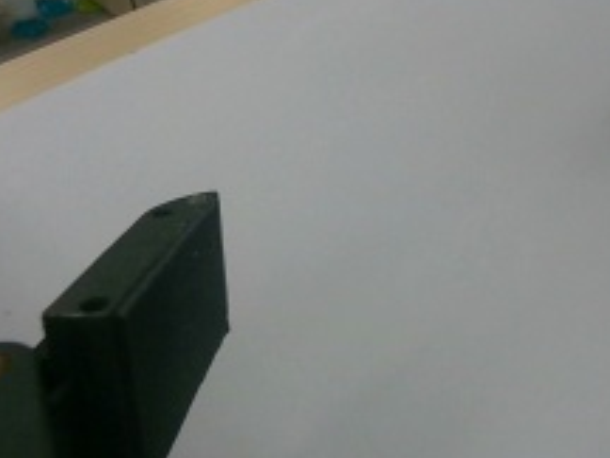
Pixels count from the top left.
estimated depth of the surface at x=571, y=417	24 cm
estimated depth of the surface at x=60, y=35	179 cm
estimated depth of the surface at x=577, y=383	25 cm
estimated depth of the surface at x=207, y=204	10 cm
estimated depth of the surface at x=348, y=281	30 cm
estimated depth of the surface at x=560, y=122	36 cm
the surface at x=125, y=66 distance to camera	45 cm
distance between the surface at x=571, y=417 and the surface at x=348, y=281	12 cm
